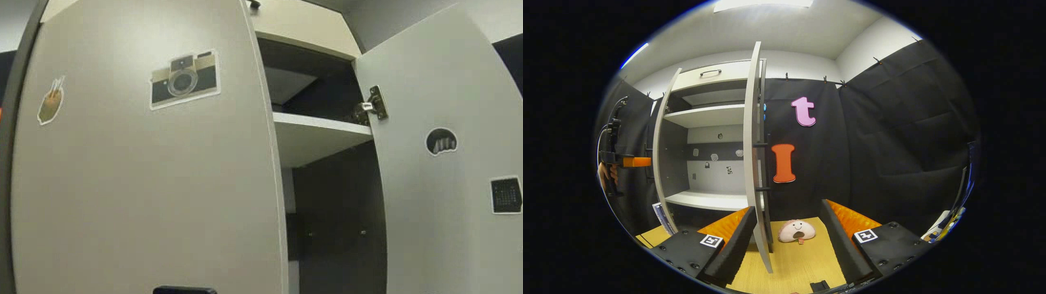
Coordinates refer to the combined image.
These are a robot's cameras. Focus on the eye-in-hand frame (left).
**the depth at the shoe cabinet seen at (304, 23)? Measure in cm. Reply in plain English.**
From where the picture was taken, the shoe cabinet seen at (304, 23) is about 34 cm away.

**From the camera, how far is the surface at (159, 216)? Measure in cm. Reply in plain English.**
The surface at (159, 216) has a depth from the camera of 14 cm.

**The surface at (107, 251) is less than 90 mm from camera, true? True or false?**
false

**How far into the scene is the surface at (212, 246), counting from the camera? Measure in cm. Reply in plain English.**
From where the picture was taken, the surface at (212, 246) is about 14 cm away.

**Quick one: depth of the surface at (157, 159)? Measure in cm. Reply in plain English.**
The surface at (157, 159) has a depth from the camera of 16 cm.

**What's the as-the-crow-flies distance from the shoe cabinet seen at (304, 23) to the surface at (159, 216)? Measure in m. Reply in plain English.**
The real-world distance between the shoe cabinet seen at (304, 23) and the surface at (159, 216) is approximately 0.31 m.

